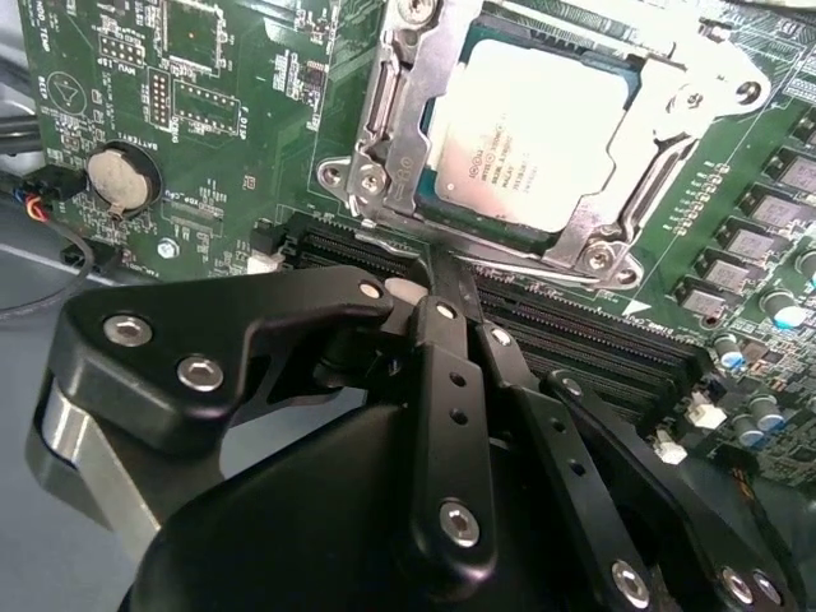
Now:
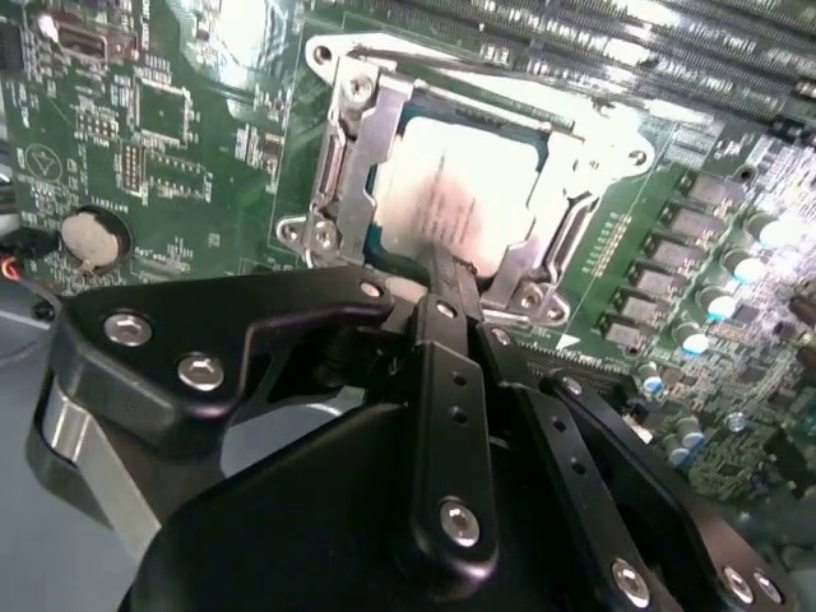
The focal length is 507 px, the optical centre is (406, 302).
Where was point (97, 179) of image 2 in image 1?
[124, 112]
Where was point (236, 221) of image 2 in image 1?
[273, 162]
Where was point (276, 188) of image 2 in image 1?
[317, 124]
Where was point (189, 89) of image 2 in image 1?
[222, 7]
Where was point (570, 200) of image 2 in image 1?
[660, 144]
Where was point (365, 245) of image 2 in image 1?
[416, 192]
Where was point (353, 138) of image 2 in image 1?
[409, 65]
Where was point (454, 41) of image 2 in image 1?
out of view
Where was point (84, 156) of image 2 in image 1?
[109, 85]
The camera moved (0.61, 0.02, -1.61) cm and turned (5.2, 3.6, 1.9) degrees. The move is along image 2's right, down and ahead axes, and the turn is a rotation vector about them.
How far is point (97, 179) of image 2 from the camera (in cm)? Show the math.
Match in image 1: (124, 112)
Lens distortion: small
With the camera's turn undone = (124, 112) rotated by (-5.2, -3.6, -1.9) degrees = (84, 167)
Parallax in x = 84 − 97 = -13 px
Pixels from centre = 84 − 406 = -322 px
Depth = (focal length × move right − pixels from centre × move ahead) / parallax = (507 × 0.61 − (-322) × (-1.61)) / (-13) = (309.27 − 518.42) / (-13) = -209.15 / (-13) = 16.1 cm
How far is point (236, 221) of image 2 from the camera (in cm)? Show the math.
Match in image 1: (273, 162)
Lens distortion: small
With the camera's turn undone = (273, 162) rotated by (-5.2, -3.6, -1.9) degrees = (238, 213)
Parallax in y = 213 − 221 = -8 px, too small to triangulate
Depth ≈ 17.1 cm
